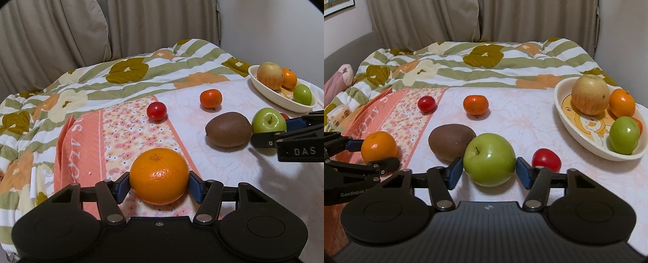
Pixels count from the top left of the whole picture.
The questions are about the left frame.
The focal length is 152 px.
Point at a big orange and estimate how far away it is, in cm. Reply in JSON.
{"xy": [158, 178], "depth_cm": 11.9}
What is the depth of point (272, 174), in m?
0.149
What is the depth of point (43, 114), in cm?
64.3
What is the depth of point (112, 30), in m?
0.871
